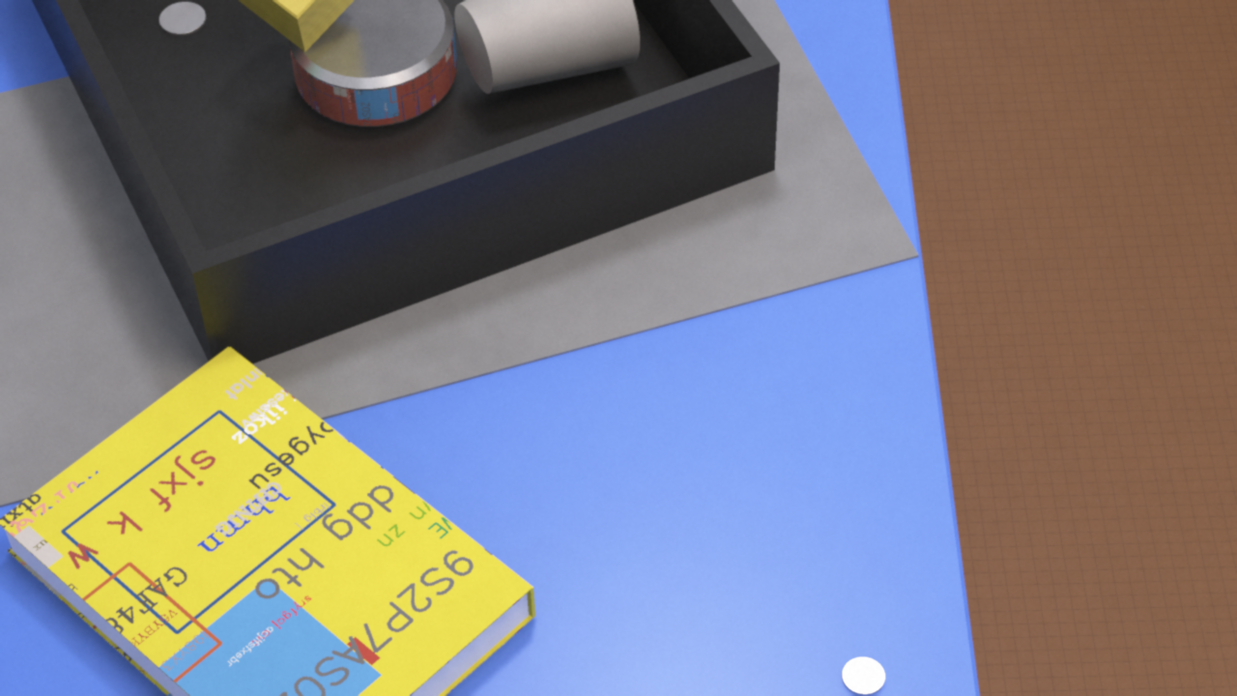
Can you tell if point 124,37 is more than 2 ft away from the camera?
yes
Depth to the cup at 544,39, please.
4.0 ft
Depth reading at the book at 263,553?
3.4 ft
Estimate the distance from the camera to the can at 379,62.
4.0 ft
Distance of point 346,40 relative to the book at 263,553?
1.0 ft
